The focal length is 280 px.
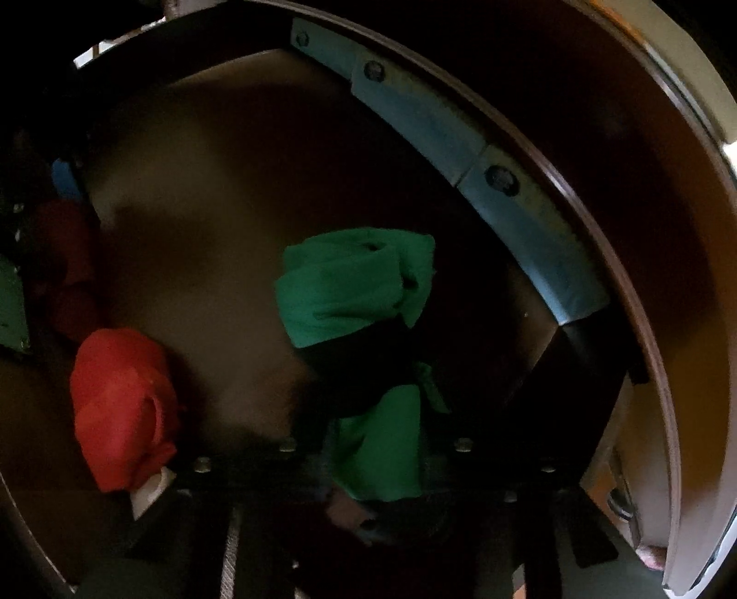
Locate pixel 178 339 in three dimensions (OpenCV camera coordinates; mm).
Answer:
(-67, 8, 83)

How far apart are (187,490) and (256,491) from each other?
0.80 inches

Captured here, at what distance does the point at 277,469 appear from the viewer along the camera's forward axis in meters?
0.066

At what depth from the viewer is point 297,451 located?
2.87 inches

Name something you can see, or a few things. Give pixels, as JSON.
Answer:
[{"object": "black band", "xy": [361, 356]}, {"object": "pale blue metal bracket", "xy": [498, 184]}]

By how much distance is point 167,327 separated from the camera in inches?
3.26

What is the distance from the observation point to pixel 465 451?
71mm

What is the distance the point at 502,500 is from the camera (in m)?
0.053

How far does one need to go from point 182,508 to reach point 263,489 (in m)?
0.024

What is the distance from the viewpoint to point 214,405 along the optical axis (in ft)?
0.269

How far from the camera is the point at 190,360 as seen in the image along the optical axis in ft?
0.273

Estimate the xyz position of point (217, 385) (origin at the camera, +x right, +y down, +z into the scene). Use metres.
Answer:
(-0.052, 0.023, 0.084)

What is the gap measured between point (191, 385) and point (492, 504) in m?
0.098

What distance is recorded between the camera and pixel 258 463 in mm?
67
